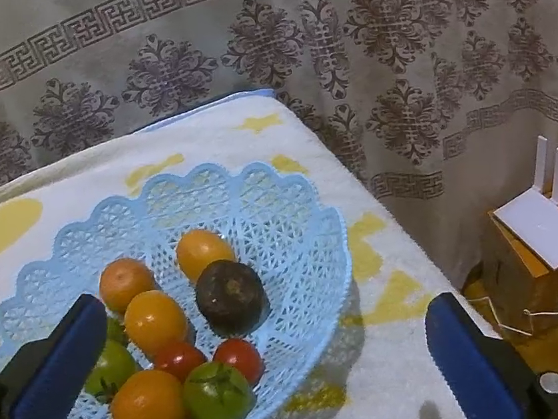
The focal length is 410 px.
Looking at the picture, what's the actual width of the dark round fruit seen at column 232, row 297 in m? Number only. 0.038
How far back from the lens is the dark round fruit seen at column 232, row 297 in m? Number only. 0.218
If I'm looking through this camera, how far away is the light blue lattice basket in m? Number only. 0.258
Camera-to-white router seen at column 550, row 231 range in m? Number only. 0.735
